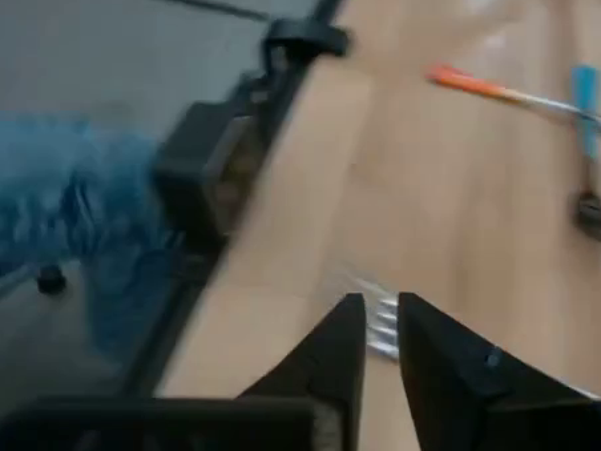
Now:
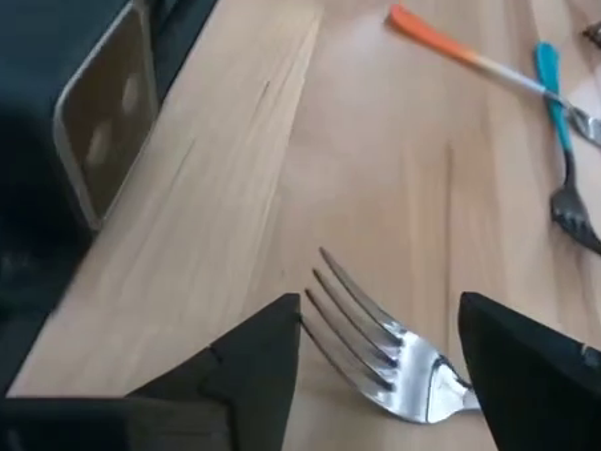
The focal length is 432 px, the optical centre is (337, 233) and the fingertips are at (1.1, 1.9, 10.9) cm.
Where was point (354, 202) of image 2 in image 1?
[392, 215]
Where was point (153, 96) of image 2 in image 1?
[253, 161]
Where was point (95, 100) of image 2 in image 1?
[223, 169]
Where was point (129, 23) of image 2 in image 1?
[241, 129]
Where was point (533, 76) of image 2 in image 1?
[564, 98]
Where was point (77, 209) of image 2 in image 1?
[217, 225]
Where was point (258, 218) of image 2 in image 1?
[325, 227]
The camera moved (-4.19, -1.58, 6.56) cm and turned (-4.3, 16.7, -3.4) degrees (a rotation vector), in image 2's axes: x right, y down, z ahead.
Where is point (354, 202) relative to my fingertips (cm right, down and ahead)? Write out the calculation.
In image 1: (392, 215)
Lens distortion: small
Without the rotation = (392, 215) rotated by (4.3, -16.7, 3.4) degrees = (267, 182)
Disparity in x = 267 − 354 = -87 px
Pixels from centre = 267 − 337 = -70 px
Depth = (focal length × move right − pixels from centre × move ahead) ÷ disparity = (432 × (-4.19) − (-70) × 6.56) ÷ (-87) = (-1810.08 − (-459.2)) ÷ (-87) = -1350.88 ÷ (-87) = 15.5 cm
Right of the camera = (x − centre x) × depth ÷ focal length = (354 − 337) × 15.5 ÷ 432 = 0.6 cm
Down from the camera = (y − centre y) × depth ÷ focal length = (202 − 233) × 15.5 ÷ 432 = -1.1 cm
From the fingertips = (right, down, depth) − fingertips = (0.6, -1.1, 15.5) − (1.1, 1.9, 10.9) = (-0.5, -3.0, 4.6) cm
Between the fingers? no
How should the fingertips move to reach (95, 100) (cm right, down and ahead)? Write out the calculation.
In image 1: (223, 169)
Lens distortion: small, but the shift is too small to rely on once the turn is undone
Depth ≈ 9.0 cm
Right of the camera = (x − centre x) × depth ÷ focal length = (95 − 337) × 9.0 ÷ 432 = -5.0 cm
Down from the camera = (y − centre y) × depth ÷ focal length = (100 − 233) × 9.0 ÷ 432 = -2.8 cm
From the fingertips = (right, down, depth) − fingertips = (-5.0, -2.8, 9.0) − (1.1, 1.9, 10.9) = (-6.1, -4.7, -1.9) cm
Between the fingers? no
